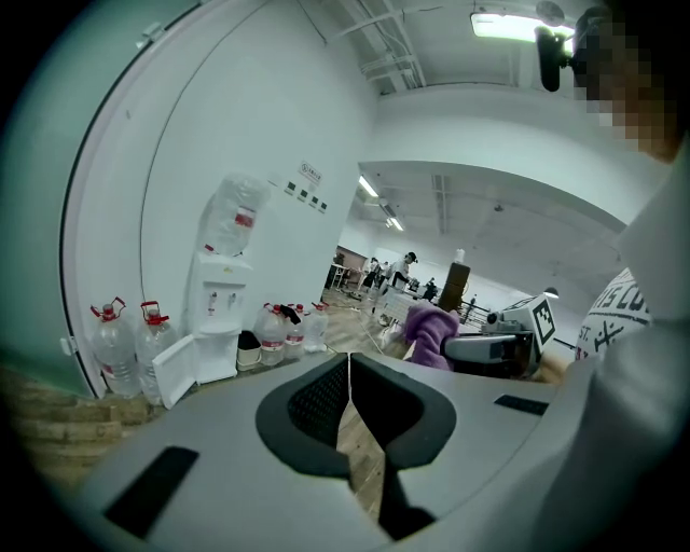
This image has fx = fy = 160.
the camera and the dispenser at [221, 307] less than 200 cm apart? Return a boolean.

true

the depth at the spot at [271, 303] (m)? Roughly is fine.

Looks like 1.31 m.

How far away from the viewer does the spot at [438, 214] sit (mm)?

Estimated at 3939 mm.

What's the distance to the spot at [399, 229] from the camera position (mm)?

That's 4810 mm.

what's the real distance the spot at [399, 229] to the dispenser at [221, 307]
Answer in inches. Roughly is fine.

Roughly 195 in in a straight line.

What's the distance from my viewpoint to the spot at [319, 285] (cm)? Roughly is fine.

About 174 cm.

